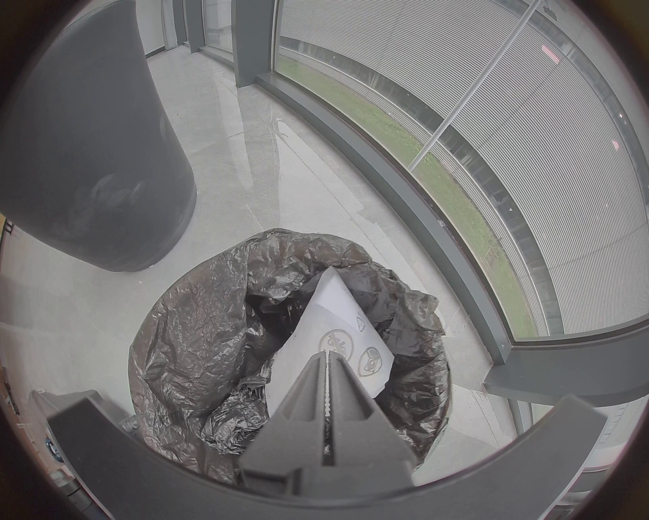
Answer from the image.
Measured in 3D, the distance from the spot at column 185, row 215 to the spot at column 262, row 144 is 29.5 cm.
Measured in 3D, the distance from the spot at column 212, row 239 to the spot at column 352, row 228 is 31.5 cm.
Measured in 3D, the distance from the spot at column 473, row 333 to the spot at column 282, row 102 is 100.2 cm.
The spot at column 212, row 239 lies at roughly 33.6 cm from the camera.
Comparing how far the spot at column 185, row 215 and the spot at column 473, row 333 are from the camera, the nearer is the spot at column 185, row 215.
The range from the camera to the spot at column 352, row 228 is 40.4 cm.
